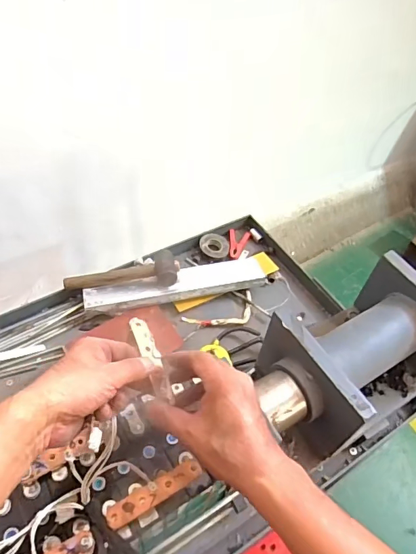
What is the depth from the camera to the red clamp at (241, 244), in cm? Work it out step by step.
Opposite edges: (234, 229), (234, 259)
Real size parallel to the image plane ~ 7.6 cm
Size in the image = 259 - 229 = 30 px
Focal length ~ 430 px
Distance = focal length * real size / size in the image = 430 * 7.6 / 30 = 108.9 cm
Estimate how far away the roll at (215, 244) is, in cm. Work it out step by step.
Opposite edges: (199, 246), (229, 246)
Real size parallel to the image plane ~ 7.5 cm
Size in the image = 229 - 199 = 30 px
Distance = focal length * real size / size in the image = 430 * 7.5 / 30 = 107.5 cm
